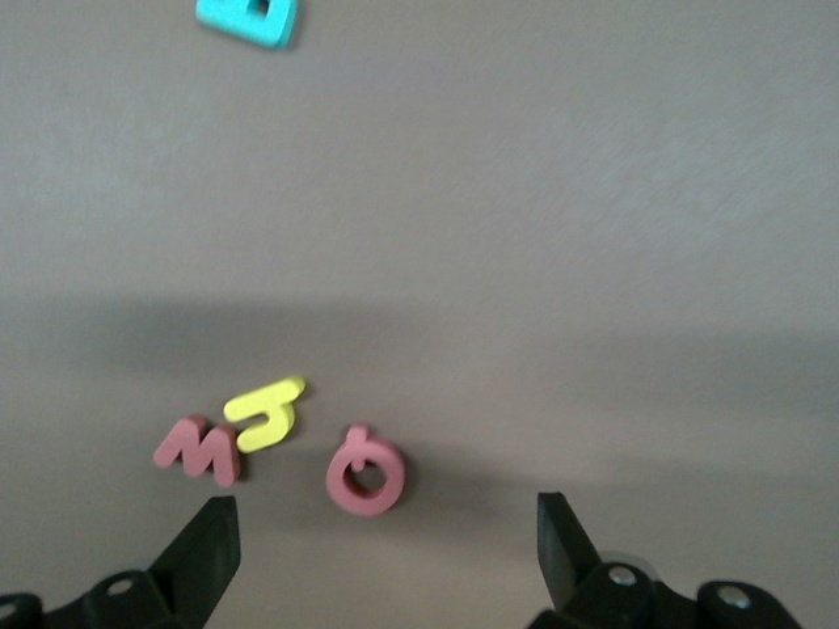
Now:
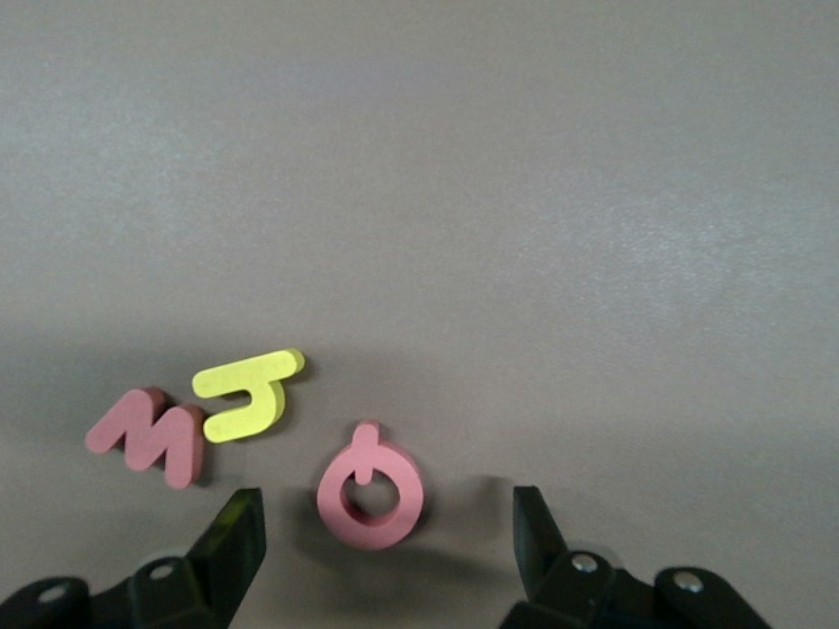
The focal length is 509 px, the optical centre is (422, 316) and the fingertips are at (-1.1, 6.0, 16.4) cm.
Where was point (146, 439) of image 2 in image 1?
[197, 454]
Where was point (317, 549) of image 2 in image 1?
[331, 516]
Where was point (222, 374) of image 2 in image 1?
[244, 402]
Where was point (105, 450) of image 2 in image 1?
[169, 464]
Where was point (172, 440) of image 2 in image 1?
[215, 453]
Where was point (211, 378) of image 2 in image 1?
[237, 405]
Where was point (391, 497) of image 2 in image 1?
[381, 477]
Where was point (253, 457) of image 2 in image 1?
[277, 457]
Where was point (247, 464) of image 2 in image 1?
[273, 462]
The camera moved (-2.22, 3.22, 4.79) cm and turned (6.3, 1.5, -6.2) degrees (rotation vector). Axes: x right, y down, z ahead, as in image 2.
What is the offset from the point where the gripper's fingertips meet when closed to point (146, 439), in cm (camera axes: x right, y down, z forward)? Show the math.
In image 1: (197, 454)
Lens distortion: small
Without the rotation = (197, 454) rotated by (-6.3, -1.5, 6.2) degrees = (155, 491)
Disparity in y = 491 - 439 = 52 px
Pixels from centre = 491 - 316 = 175 px
Depth = (focal length * move down - pixels from centre * move ahead) / disparity = (509 * 3.22 - 175 * 4.79) / 52 = (1638.98 - 838.25) / 52 = 800.73 / 52 = 15.4 cm
Right of the camera = (x - centre x) * depth / focal length = (146 - 422) * 15.4 / 509 = -8.4 cm
Down from the camera = (y - centre y) * depth / focal length = (439 - 316) * 15.4 / 509 = 3.7 cm
From the fingertips = (right, down, depth) - fingertips = (-8.4, 3.7, 15.4) - (-1.1, 6.0, 16.4) = (-7.3, -2.3, -1.0) cm
Between the fingers? no
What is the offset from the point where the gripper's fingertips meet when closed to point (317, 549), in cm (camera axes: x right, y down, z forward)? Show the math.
In image 1: (331, 516)
Lens distortion: small
Without the rotation = (331, 516) rotated by (-6.3, -1.5, 6.2) degrees = (287, 572)
Disparity in x = 287 - 317 = -30 px
Pixels from centre = 287 - 422 = -135 px
Depth = (focal length * move right - pixels from centre * move ahead) / disparity = (509 * (-2.22) - (-135) * 4.79) / (-30) = (-1129.98 - (-646.65)) / (-30) = -483.33 / (-30) = 16.1 cm
Right of the camera = (x - centre x) * depth / focal length = (317 - 422) * 16.1 / 509 = -3.3 cm
Down from the camera = (y - centre y) * depth / focal length = (549 - 316) * 16.1 / 509 = 7.4 cm
From the fingertips = (right, down, depth) - fingertips = (-3.3, 7.4, 16.1) - (-1.1, 6.0, 16.4) = (-2.2, 1.4, -0.3) cm
Between the fingers? maybe
